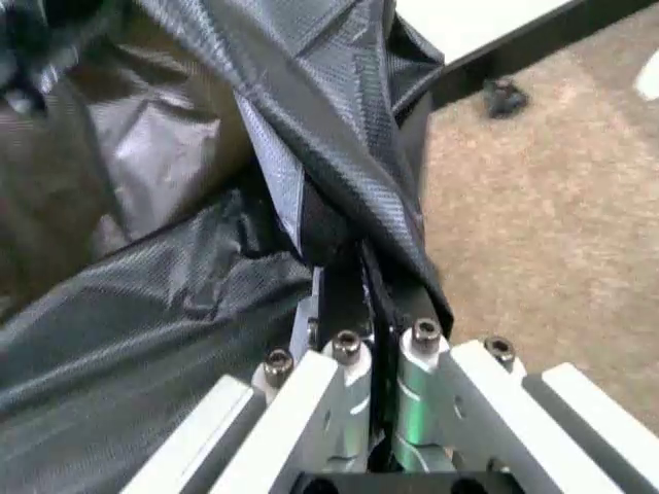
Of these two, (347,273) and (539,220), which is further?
(539,220)

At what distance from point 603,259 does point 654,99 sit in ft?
0.609

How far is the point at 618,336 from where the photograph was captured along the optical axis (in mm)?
314

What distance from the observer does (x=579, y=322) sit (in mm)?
329

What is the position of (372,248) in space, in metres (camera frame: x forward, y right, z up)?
(0.118, 0.017, 0.000)

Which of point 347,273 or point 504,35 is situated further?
point 504,35

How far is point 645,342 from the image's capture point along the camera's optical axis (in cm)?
30.5

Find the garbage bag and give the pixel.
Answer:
(330, 124)

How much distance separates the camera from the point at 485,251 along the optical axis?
0.390m

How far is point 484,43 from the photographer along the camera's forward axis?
1.462 ft

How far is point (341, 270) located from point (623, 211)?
402mm

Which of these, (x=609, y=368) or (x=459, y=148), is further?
(x=459, y=148)

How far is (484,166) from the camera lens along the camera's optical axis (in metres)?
0.436

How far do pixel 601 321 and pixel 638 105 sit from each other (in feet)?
0.749

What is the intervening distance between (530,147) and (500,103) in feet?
0.208

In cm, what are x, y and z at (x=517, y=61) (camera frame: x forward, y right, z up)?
(46.8, 27.4, 19.9)

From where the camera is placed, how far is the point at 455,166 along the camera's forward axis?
0.450 m

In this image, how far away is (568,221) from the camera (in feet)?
1.220
